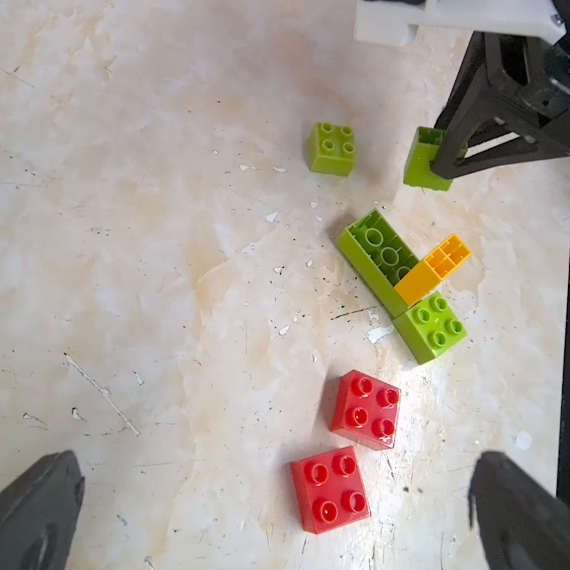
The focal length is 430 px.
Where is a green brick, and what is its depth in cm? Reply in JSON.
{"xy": [371, 244], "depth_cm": 29.0}
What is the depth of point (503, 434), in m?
0.272
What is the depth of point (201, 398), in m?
0.240
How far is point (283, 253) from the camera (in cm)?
29.4
